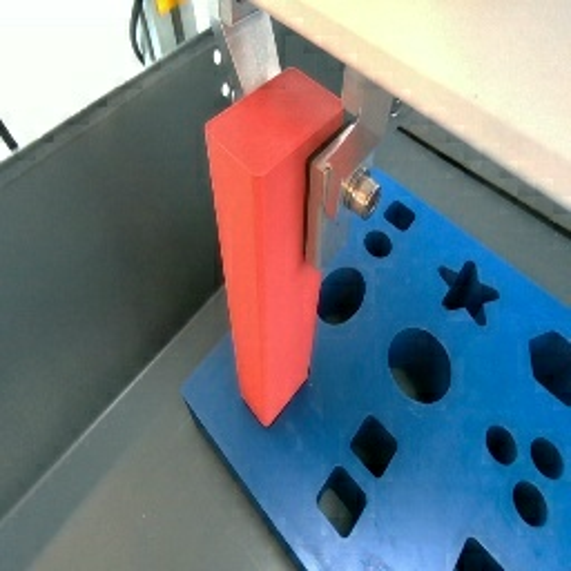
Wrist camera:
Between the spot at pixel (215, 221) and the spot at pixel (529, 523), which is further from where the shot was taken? the spot at pixel (215, 221)
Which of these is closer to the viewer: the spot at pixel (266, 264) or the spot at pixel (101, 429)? the spot at pixel (266, 264)
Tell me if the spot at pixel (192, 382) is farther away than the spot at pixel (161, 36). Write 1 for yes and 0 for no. 0
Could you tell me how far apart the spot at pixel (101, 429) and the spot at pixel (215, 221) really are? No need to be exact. roughly 0.15 m
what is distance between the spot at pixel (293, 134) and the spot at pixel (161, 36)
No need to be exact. roughly 0.23 m
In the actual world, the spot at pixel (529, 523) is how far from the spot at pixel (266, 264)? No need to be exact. roughly 0.21 m
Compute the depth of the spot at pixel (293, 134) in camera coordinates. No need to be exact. roughly 0.11 m
